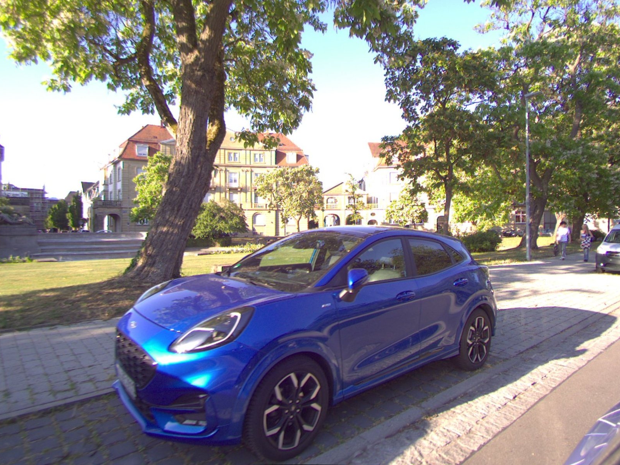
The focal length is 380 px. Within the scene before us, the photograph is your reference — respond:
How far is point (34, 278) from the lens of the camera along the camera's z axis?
1752cm

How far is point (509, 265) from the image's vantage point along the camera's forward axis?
546 inches

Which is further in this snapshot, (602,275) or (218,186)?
(218,186)

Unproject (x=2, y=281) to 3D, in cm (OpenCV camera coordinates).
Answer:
(-1350, 205, 1657)

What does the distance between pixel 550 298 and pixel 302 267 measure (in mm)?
6439

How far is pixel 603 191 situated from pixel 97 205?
232 feet

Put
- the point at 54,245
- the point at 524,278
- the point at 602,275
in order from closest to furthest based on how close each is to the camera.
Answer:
1. the point at 524,278
2. the point at 602,275
3. the point at 54,245

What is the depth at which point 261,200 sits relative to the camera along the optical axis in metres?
79.3

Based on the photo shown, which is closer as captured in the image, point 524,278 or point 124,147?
point 524,278

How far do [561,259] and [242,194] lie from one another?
66737 mm

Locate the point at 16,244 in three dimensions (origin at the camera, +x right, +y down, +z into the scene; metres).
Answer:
(-28.54, 1.08, 36.67)

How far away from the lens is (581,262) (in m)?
15.8

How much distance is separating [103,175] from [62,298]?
81.2 meters

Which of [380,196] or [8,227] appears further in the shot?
[380,196]

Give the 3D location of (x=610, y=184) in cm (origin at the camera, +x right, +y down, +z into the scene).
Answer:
(1888, -292, 2461)

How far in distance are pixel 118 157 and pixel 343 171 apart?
41064 millimetres

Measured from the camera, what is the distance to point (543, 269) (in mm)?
13194

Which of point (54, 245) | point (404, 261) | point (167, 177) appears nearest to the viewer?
point (404, 261)

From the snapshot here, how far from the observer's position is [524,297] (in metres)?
8.32

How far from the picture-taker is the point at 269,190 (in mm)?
66413

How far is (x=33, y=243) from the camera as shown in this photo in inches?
1479

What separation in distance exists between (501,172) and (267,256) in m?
27.0

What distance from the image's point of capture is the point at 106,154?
78314 millimetres
